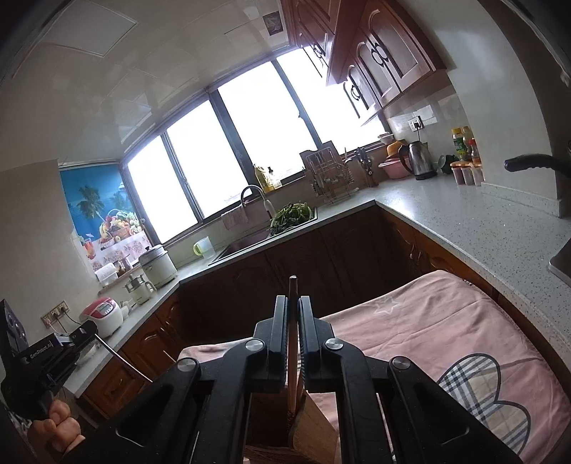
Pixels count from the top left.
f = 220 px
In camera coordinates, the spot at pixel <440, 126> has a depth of 88.8 cm.
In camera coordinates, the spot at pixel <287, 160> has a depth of 182.3 cm.
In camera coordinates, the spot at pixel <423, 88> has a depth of 65.9 cm.
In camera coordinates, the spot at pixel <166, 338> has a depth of 112.5 cm.
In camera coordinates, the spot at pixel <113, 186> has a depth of 172.2 cm.
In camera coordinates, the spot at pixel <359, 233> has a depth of 119.7 cm.
